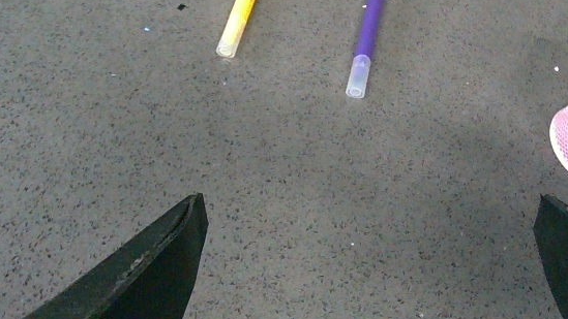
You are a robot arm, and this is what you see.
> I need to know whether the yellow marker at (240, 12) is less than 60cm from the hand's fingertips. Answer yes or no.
Yes
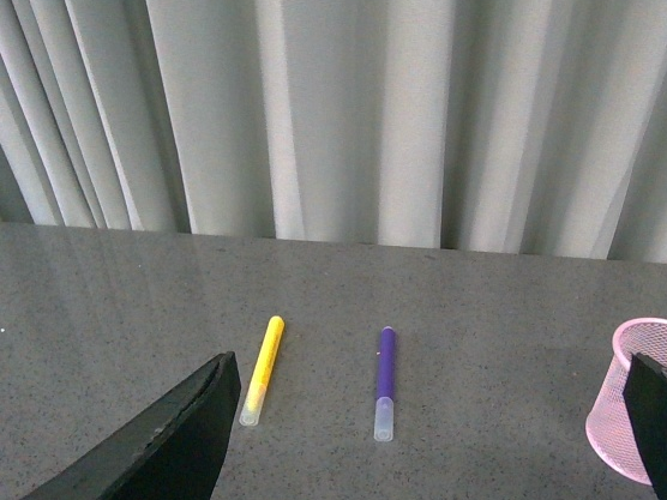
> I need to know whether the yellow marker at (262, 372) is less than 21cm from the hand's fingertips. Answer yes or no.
No
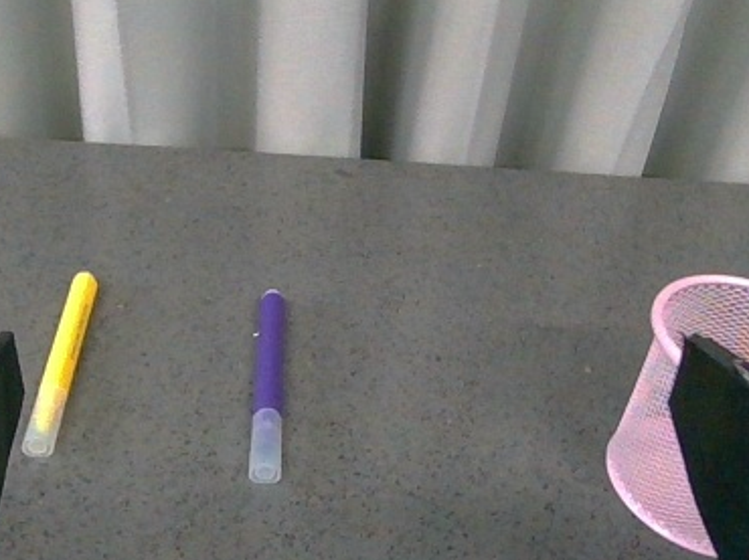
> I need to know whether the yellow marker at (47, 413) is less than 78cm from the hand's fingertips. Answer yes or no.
Yes
